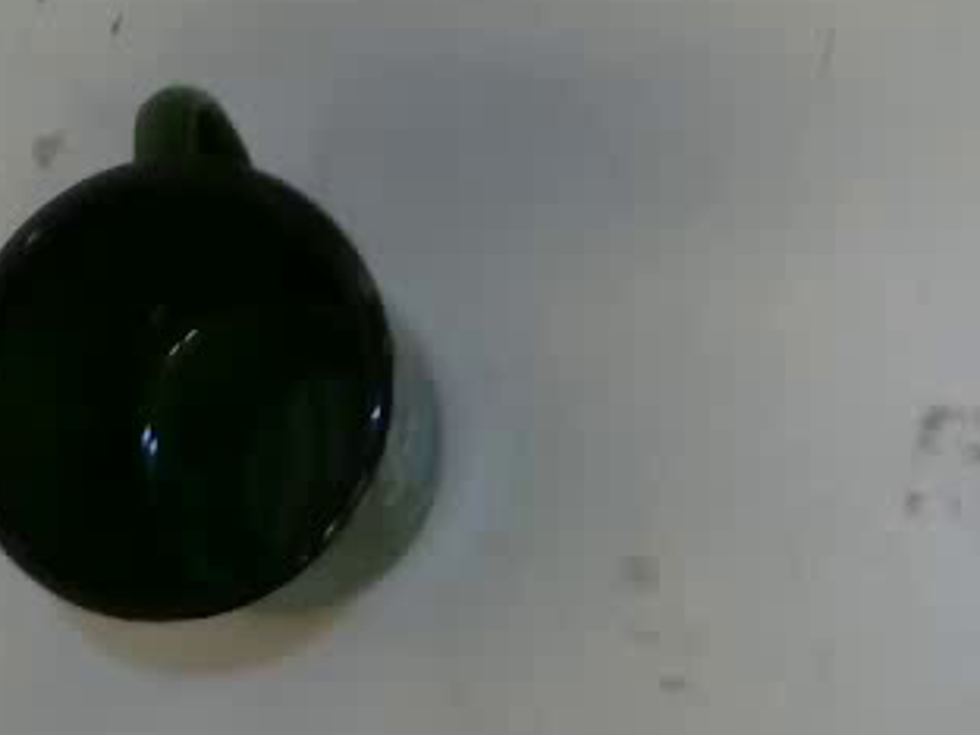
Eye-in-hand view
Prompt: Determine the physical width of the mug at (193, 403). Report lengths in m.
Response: Roughly 0.102 meters.

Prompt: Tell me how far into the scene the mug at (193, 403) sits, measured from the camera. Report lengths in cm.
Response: Maybe 44.8 centimeters.

